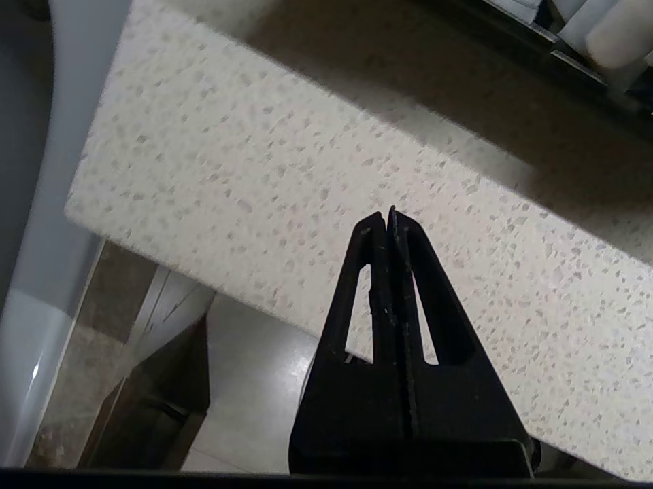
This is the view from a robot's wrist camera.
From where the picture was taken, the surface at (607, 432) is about 22.7 centimeters away.
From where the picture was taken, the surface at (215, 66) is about 18.7 centimeters away.
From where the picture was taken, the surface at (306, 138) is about 19.2 centimeters away.
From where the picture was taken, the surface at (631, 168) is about 18.7 centimeters away.
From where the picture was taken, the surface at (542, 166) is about 18.9 centimeters away.
